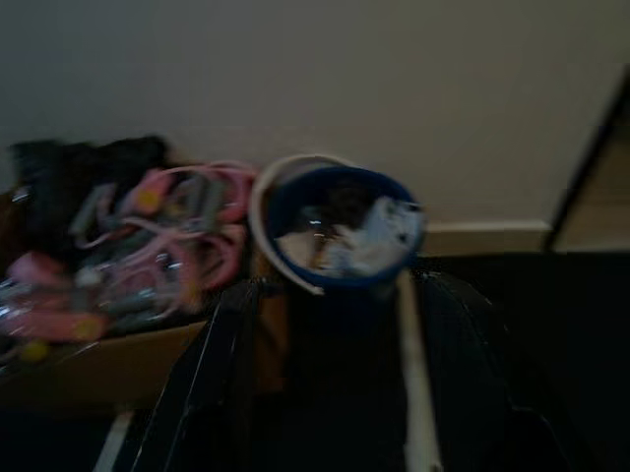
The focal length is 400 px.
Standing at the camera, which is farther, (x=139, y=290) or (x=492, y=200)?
(x=492, y=200)

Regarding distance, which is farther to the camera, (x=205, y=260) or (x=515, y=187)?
(x=515, y=187)

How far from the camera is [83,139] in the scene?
87.2 cm

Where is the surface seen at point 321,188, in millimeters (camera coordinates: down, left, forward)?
(-93, -10, 845)

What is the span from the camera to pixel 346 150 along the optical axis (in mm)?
860

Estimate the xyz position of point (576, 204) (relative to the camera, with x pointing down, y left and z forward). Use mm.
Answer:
(-66, -597, 923)

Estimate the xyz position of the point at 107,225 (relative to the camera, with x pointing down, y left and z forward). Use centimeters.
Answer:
(-1.2, 36.7, 70.5)

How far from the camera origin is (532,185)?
0.895 m

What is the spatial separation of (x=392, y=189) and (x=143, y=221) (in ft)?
1.550

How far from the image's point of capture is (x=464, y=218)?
38.54 inches

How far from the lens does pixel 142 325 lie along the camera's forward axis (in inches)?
25.02

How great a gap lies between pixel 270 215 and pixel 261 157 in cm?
16.7

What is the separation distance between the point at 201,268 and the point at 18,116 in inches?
21.71

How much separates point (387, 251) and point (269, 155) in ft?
1.126

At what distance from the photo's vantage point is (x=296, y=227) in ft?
2.785

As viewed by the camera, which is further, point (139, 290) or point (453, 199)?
point (453, 199)

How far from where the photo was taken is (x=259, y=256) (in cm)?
70.8

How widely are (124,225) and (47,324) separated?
7.51 inches

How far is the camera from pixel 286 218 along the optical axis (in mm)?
836

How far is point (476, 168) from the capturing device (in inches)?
34.31

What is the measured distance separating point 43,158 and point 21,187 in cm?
8.6
